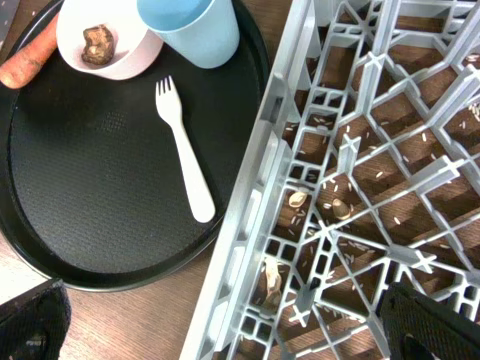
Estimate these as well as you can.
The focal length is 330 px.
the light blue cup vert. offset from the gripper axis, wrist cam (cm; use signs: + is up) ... 8
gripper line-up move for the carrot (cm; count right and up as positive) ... [-25, 3]
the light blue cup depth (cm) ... 25
